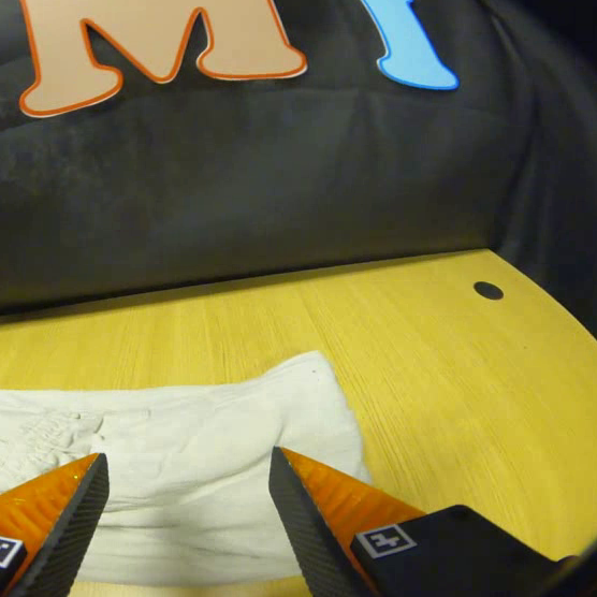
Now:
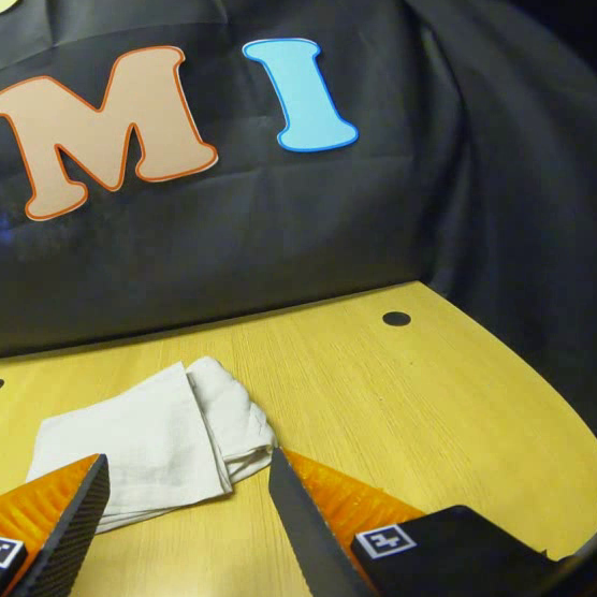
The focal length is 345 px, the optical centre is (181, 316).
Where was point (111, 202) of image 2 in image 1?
[154, 100]
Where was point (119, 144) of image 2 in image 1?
[178, 28]
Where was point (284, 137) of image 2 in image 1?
[384, 64]
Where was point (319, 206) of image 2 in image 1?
[415, 148]
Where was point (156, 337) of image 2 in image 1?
[190, 296]
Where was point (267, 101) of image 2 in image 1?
[363, 25]
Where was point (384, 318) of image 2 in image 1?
[476, 288]
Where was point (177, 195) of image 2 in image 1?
[248, 104]
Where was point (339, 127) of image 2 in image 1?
[440, 71]
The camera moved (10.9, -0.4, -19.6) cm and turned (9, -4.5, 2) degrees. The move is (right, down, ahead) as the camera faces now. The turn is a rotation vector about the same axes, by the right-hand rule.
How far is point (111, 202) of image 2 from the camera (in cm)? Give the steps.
In image 1: (154, 100)
Lens distortion: too large to triangulate
Depth by eye: about 56.0 cm
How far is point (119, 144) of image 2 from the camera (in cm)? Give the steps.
In image 1: (178, 28)
Lens distortion: too large to triangulate
Depth by eye: about 50.7 cm
